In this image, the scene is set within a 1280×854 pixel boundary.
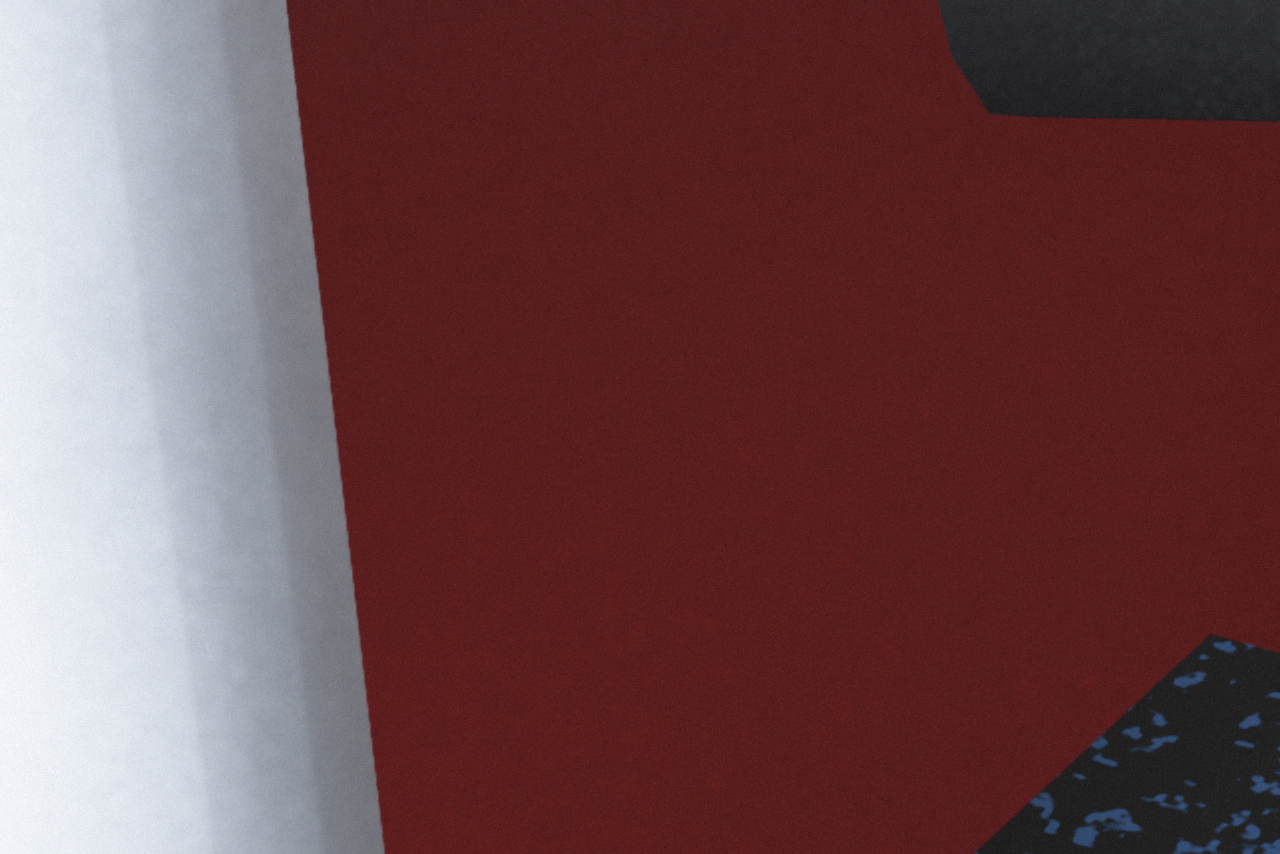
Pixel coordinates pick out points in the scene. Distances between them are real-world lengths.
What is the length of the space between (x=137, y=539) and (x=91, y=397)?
0.066ft

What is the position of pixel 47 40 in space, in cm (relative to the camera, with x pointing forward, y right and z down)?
(35.6, -7.3, -4.7)

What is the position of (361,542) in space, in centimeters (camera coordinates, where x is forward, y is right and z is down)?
(247.5, -23.8, 9.9)

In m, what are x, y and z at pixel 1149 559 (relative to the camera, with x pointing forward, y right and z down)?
(2.235, 0.393, 0.102)

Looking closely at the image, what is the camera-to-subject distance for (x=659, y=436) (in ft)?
8.371

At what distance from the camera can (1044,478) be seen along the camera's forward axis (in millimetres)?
2371

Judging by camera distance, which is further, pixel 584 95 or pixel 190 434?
pixel 584 95

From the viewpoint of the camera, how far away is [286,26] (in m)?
0.394

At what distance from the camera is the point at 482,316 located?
283.5cm

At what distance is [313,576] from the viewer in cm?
40.0

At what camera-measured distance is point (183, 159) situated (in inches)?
14.56

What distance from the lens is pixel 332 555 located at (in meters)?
0.405

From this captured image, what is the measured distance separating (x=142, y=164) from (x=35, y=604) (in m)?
0.059

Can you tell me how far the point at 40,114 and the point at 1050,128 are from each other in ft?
8.873

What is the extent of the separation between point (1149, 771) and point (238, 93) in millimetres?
490

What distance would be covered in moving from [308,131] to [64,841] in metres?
3.024

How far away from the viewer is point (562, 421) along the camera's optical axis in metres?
2.609

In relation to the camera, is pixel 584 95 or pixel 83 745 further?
pixel 584 95

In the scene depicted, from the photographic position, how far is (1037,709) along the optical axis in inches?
82.01

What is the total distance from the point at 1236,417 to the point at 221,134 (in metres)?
2.105
